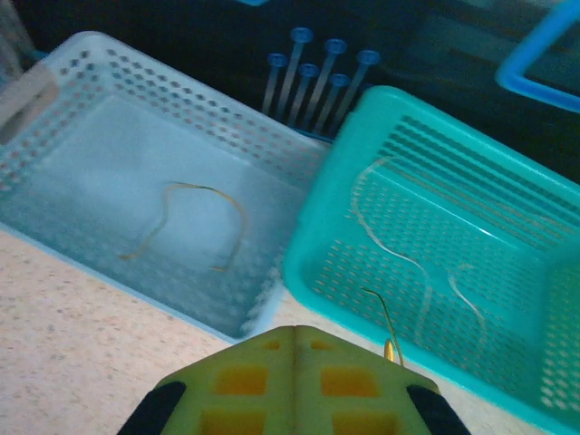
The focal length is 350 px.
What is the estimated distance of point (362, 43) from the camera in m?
0.36

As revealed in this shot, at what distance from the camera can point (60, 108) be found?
1.187 ft

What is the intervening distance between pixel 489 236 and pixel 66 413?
19.59 inches

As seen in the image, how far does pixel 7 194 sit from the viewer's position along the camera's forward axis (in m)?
0.34

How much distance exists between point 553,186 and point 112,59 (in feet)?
1.64

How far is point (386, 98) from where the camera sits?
0.37m

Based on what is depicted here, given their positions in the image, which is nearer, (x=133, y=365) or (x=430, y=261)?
(x=133, y=365)

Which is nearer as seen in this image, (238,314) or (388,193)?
(238,314)

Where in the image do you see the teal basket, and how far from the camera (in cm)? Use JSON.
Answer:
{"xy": [340, 172], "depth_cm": 32.6}

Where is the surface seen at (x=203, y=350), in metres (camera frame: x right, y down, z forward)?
(-0.083, 0.127, 0.335)

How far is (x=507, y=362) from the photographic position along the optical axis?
15.47 inches

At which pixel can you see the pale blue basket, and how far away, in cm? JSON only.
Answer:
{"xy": [181, 86], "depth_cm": 36.6}

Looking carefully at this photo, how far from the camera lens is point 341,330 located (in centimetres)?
37.1

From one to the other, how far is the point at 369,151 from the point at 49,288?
0.37 meters

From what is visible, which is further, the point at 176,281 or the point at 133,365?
the point at 176,281

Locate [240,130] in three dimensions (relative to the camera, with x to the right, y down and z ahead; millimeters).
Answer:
(-54, -94, 385)

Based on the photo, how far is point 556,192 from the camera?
39.0cm

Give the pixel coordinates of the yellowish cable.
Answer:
(232,200)

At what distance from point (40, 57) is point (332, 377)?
0.56m

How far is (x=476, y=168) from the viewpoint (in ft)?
1.33
